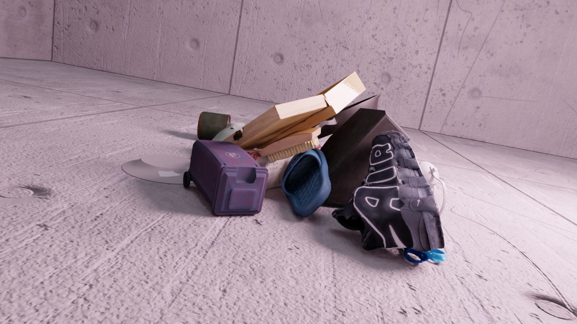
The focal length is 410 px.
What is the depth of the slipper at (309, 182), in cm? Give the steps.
Edges: (307, 151), (307, 216)
Actual size across the view ≈ 12.0 cm
Size in the image = 216 − 151 = 65 px
Depth = focal length × actual size / size in the image = 410 × 12.0 / 65 = 75.7 cm
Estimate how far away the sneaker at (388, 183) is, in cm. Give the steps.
Edges: (387, 131), (387, 248)
Actual size across the view ≈ 18.8 cm
Size in the image = 248 − 131 = 117 px
Depth = focal length × actual size / size in the image = 410 × 18.8 / 117 = 65.9 cm
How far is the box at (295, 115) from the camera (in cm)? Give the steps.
Edges: (223, 141), (362, 83)
Actual size across the view ≈ 30.3 cm
Size in the image = √((362 − 223)² + (141 − 83)²) = 151 px
Depth = focal length × actual size / size in the image = 410 × 30.3 / 151 = 82.3 cm
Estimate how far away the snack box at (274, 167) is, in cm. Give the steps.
Edges: (251, 155), (295, 155)
Actual size across the view ≈ 9.5 cm
Size in the image = 295 − 251 = 44 px
Depth = focal length × actual size / size in the image = 410 × 9.5 / 44 = 88.5 cm
